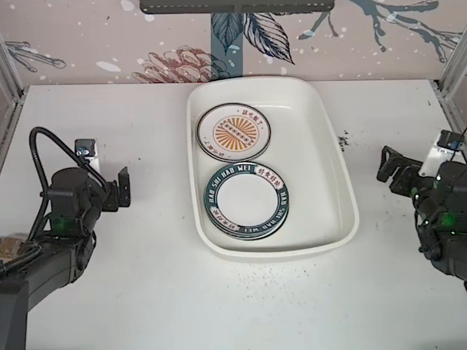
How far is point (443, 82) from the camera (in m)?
1.252
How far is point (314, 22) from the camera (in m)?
1.138
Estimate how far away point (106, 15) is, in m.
1.117
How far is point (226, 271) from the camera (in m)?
0.906
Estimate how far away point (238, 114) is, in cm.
114.5
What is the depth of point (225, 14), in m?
1.118
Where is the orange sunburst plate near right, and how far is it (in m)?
(227, 131), 1.117 m
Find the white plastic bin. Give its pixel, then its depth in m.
(324, 217), 0.967 m
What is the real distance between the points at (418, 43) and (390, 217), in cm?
48.2
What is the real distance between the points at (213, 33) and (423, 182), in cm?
61.4
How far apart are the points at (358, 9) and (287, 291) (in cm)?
68.0
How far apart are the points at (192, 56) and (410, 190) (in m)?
0.643
